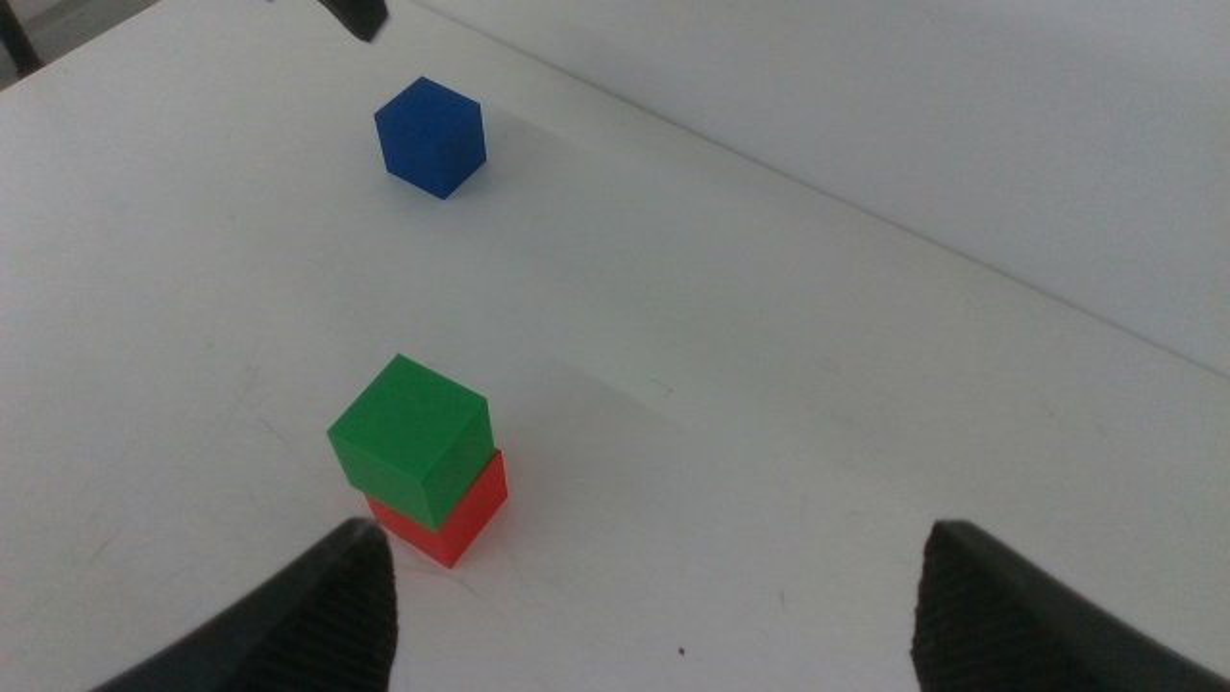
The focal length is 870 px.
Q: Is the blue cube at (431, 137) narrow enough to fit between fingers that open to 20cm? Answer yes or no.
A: yes
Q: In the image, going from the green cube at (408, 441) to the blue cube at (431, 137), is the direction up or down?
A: up
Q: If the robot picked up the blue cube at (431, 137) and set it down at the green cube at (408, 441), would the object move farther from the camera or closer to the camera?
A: closer
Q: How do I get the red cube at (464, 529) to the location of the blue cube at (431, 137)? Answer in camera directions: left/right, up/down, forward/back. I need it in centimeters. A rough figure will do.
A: left by 4cm, then up by 23cm, then forward by 12cm
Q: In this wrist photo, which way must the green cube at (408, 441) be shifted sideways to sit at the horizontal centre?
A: right
